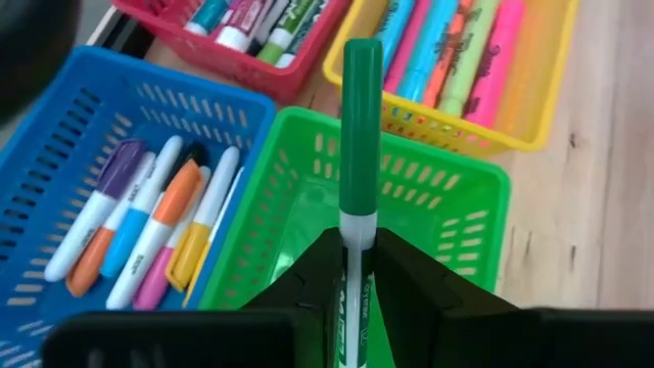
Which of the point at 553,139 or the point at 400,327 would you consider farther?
the point at 553,139

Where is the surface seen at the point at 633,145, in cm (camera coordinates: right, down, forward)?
(20.2, -2.8, 21.7)

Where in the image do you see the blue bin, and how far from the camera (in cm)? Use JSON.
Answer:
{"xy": [77, 120], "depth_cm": 17.8}

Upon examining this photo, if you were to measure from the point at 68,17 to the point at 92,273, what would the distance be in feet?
0.639

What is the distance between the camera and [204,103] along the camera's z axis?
175 mm

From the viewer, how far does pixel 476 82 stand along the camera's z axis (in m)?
0.212

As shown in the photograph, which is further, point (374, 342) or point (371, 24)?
point (371, 24)

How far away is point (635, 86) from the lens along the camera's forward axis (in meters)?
0.231

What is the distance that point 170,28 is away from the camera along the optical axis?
0.176 metres

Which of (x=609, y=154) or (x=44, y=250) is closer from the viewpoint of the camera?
(x=44, y=250)

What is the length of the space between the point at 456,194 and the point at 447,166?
2.5cm

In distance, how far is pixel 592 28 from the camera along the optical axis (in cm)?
24.5

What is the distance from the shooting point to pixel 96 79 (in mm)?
178

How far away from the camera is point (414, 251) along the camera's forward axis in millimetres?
86

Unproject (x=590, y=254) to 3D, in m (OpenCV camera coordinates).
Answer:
(0.157, 0.040, 0.197)

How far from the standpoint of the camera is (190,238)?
182 millimetres

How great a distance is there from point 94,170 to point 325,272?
0.604 ft

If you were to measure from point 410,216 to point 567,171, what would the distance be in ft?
0.361

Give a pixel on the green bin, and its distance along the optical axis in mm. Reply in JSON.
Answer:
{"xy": [439, 204], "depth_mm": 188}
